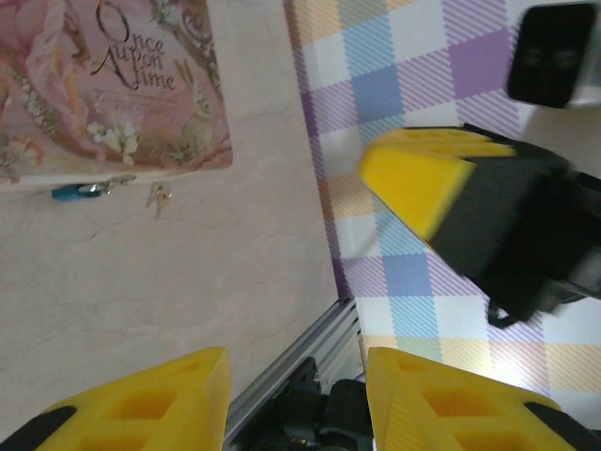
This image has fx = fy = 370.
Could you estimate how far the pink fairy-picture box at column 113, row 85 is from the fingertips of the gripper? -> about 0.251m
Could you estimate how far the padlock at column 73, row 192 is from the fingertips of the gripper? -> about 0.270m
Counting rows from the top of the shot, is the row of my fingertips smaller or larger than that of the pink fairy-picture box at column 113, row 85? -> larger
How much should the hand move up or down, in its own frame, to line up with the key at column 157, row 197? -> down: 0.069m
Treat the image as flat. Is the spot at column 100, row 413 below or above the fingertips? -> below
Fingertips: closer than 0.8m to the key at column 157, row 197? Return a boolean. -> true
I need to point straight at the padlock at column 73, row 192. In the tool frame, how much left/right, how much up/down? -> left: 0.175m / down: 0.030m
